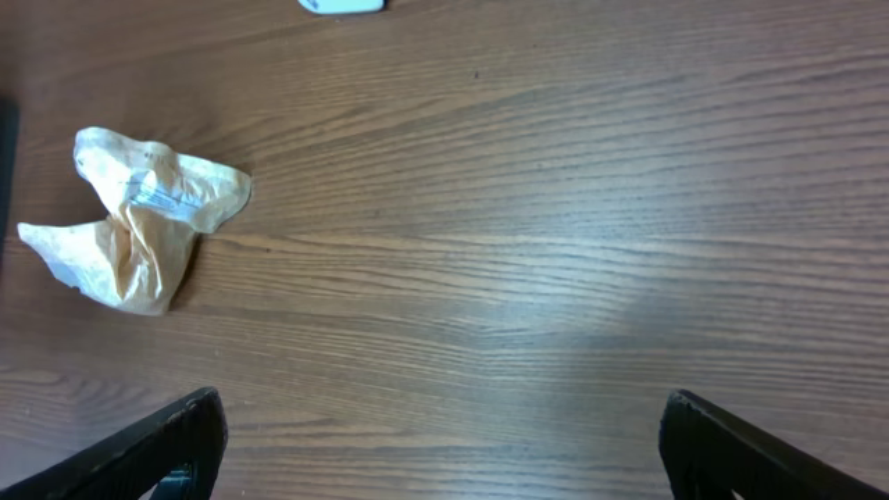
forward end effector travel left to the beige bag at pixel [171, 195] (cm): 33.2
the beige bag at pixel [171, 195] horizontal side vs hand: left
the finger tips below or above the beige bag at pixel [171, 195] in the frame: below
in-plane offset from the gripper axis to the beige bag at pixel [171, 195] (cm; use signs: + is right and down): -25.7, 5.9
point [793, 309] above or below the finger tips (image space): above
